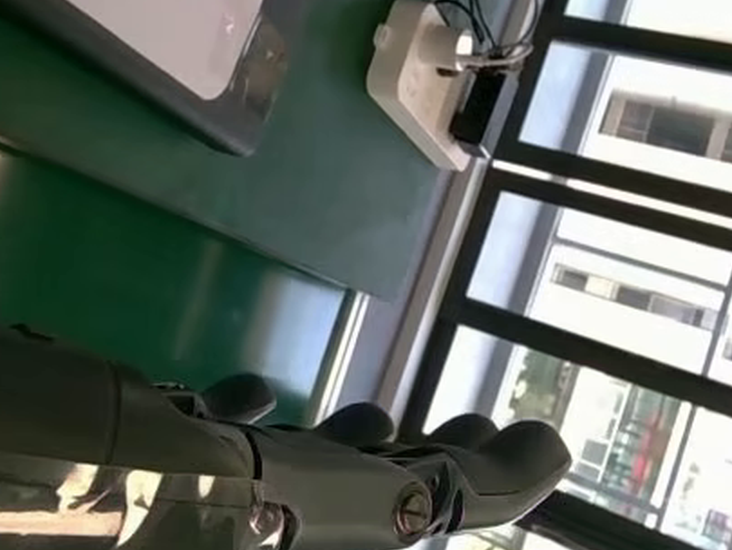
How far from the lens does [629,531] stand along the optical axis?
2737 millimetres

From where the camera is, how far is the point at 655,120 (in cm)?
297.0

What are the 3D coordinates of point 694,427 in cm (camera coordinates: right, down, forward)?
(114.0, 52.7, 273.9)

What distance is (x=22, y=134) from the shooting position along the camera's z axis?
35.2cm

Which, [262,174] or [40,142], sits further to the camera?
[262,174]

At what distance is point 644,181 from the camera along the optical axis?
293.2 centimetres

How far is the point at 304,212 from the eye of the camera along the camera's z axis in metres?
0.601

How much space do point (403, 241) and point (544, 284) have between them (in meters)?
2.314

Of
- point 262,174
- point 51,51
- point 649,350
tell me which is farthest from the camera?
point 649,350

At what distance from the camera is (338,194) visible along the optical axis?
64.7 cm

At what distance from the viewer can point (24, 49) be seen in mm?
333

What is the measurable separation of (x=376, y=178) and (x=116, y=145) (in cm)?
32.6

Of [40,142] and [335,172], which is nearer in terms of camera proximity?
[40,142]

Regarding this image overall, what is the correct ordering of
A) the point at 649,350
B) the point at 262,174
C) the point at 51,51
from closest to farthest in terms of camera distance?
the point at 51,51 < the point at 262,174 < the point at 649,350

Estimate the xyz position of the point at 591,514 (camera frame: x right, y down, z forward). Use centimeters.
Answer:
(79.3, 83.9, 279.6)

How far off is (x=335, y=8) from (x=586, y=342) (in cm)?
256.0

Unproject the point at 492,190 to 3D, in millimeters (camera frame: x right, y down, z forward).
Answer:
(512, -343, 3151)

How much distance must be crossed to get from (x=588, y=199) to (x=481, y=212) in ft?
1.374

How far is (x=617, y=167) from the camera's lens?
117.51 inches

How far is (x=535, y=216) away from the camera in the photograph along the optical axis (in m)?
3.078

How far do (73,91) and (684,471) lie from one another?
2.773 meters

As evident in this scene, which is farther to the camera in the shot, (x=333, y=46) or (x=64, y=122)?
(x=333, y=46)

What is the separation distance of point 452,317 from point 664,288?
0.798 meters
